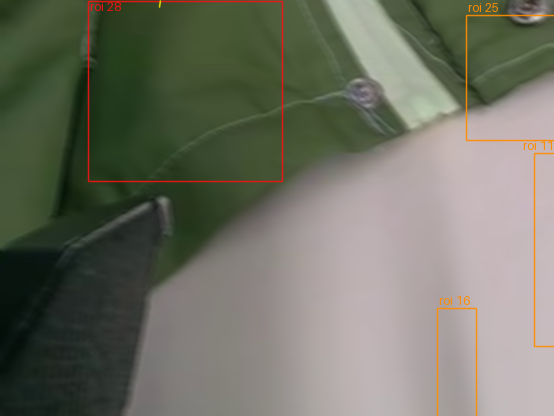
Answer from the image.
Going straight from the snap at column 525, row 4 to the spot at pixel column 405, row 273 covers 0.082 m.
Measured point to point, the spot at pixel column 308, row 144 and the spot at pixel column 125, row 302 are 0.111 m apart.
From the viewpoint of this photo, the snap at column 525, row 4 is 0.203 m away.
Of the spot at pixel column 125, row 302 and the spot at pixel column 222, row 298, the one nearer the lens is the spot at pixel column 125, row 302.
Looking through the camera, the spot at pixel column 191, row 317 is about 0.203 m away.
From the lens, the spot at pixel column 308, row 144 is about 0.196 m away.
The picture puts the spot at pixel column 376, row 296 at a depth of 0.197 m.
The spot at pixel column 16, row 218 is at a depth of 0.187 m.
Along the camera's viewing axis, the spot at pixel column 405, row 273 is 0.198 m out.
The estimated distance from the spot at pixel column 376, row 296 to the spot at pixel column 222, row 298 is 0.040 m.
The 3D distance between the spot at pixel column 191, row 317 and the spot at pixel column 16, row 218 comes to 0.049 m.
